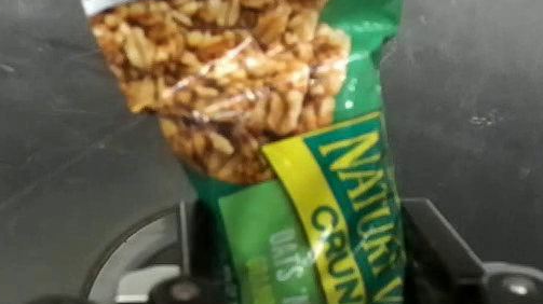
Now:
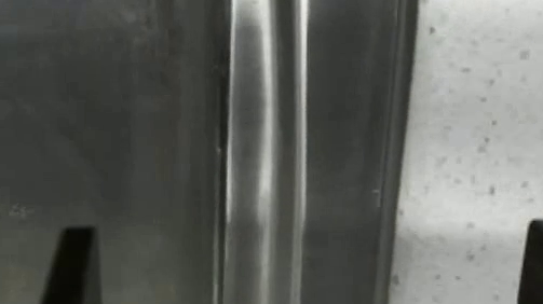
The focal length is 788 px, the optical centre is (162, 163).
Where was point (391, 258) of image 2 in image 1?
out of view
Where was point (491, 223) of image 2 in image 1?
out of view
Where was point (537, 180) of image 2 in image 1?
out of view
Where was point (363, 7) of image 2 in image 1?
out of view
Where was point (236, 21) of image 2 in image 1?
out of view
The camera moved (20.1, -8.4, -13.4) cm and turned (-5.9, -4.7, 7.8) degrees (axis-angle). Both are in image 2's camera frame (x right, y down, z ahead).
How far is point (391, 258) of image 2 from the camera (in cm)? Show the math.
Match in image 1: out of view, so can't triangulate
Depth by eye ≈ 24.0 cm
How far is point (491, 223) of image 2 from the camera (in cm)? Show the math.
Match in image 1: out of view, so can't triangulate
Depth by eye ≈ 23.3 cm
